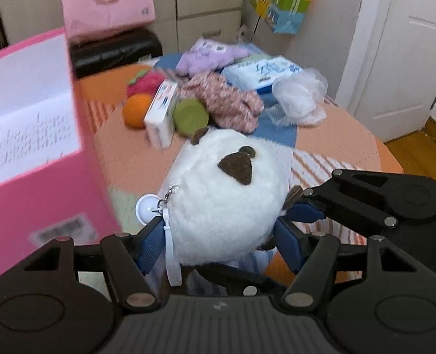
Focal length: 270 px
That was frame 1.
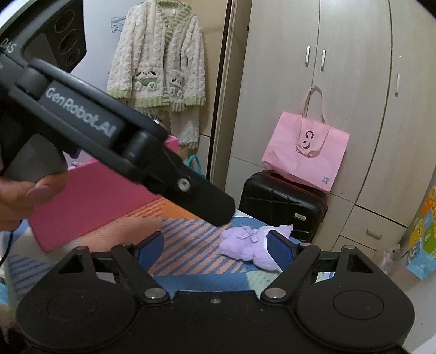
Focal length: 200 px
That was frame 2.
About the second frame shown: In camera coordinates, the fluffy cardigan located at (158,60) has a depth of 83.8 centimetres.
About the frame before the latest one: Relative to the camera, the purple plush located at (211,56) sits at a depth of 38.6 centimetres.
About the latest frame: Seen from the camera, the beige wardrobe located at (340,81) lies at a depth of 64.3 centimetres.
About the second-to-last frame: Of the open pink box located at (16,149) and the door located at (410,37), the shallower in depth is the open pink box.
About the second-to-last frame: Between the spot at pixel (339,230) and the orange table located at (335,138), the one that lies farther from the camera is the orange table located at (335,138).
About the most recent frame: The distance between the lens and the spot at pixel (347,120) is 68.7 centimetres.
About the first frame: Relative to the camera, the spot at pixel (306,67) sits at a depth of 92.4 centimetres.
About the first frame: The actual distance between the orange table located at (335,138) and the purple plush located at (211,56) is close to 22.0 centimetres.
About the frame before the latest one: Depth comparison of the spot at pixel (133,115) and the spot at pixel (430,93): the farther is the spot at pixel (430,93).
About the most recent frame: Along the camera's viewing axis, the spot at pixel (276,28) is 69.3 centimetres out.
